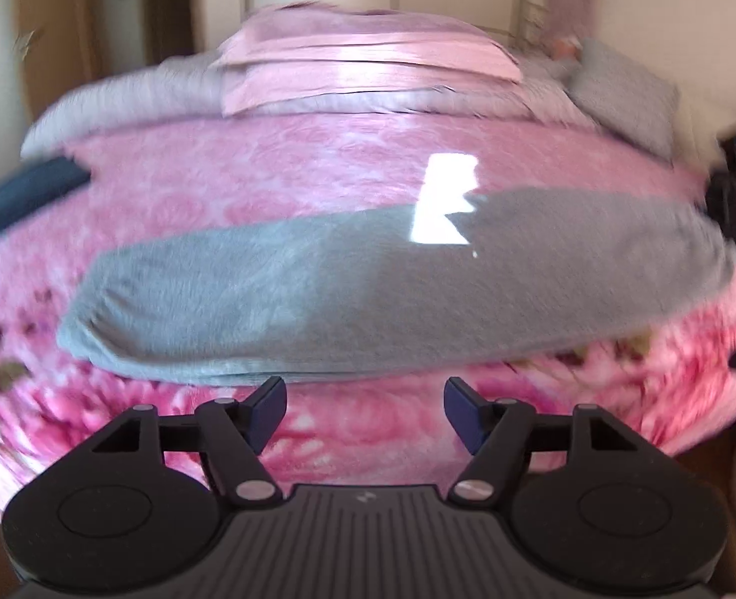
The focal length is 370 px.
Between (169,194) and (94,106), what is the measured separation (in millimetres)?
534

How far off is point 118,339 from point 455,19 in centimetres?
102.3

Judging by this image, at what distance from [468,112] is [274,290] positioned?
2.572 ft

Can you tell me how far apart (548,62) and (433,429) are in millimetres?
1596

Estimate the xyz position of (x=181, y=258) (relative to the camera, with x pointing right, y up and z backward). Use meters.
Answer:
(-0.187, 0.041, -0.339)

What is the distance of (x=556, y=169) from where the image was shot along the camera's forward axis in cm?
67.1

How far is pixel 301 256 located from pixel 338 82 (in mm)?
611

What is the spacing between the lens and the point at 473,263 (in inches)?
14.33

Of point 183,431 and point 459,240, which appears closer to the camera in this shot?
point 183,431

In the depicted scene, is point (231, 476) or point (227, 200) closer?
point (231, 476)

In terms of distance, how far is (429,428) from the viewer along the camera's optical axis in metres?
0.251

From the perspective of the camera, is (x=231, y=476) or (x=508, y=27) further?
(x=508, y=27)

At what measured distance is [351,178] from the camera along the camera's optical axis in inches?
21.69

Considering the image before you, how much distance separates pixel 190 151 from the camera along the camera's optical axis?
25.30 inches

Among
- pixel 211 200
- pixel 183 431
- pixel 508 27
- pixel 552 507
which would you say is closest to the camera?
pixel 552 507

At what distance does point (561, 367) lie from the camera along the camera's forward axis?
29.0cm

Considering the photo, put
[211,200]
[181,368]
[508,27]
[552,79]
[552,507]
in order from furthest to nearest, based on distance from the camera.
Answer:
1. [508,27]
2. [552,79]
3. [211,200]
4. [181,368]
5. [552,507]

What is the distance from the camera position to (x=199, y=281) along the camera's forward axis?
32.0 cm

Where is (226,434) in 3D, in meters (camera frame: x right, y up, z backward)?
(-0.033, -0.032, -0.080)

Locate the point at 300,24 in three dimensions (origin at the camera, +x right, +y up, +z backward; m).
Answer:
(-0.152, 0.626, -0.676)

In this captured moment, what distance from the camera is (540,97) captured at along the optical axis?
861 millimetres

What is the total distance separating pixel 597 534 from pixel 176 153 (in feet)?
2.621

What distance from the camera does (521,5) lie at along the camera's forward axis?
5.643 ft
